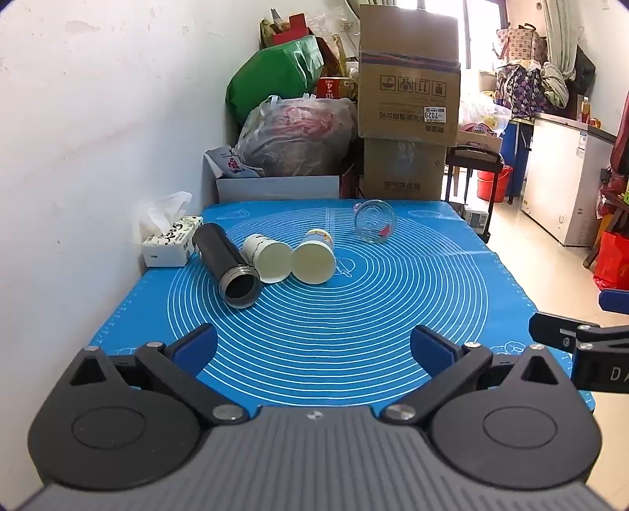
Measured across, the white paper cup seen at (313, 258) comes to 6 centimetres.
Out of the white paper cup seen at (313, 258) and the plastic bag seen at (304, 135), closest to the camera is the white paper cup.
